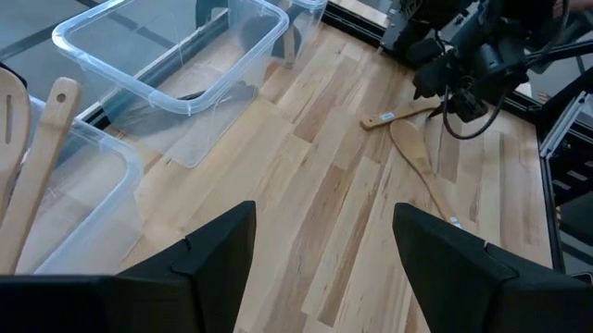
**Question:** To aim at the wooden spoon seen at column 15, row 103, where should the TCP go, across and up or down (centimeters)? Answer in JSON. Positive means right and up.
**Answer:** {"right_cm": -25.4, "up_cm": 2.1}

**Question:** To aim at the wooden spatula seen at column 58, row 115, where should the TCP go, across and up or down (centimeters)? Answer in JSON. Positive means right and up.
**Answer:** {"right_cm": -21.7, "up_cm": 1.2}

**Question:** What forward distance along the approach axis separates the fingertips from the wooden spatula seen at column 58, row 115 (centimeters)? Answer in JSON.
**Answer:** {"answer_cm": 15.9}

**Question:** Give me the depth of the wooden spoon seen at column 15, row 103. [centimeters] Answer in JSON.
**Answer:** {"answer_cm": 25.5}

